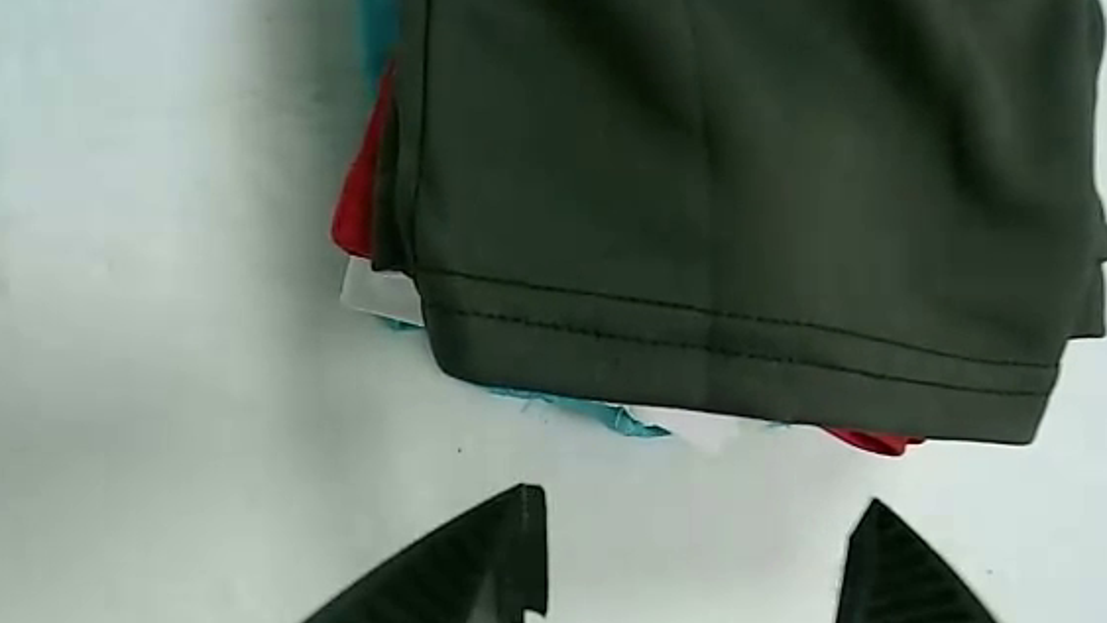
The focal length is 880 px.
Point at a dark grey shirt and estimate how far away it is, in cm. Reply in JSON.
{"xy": [756, 134], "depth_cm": 15.0}
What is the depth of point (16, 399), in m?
0.210
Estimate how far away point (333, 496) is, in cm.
22.3
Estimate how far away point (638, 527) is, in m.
0.239
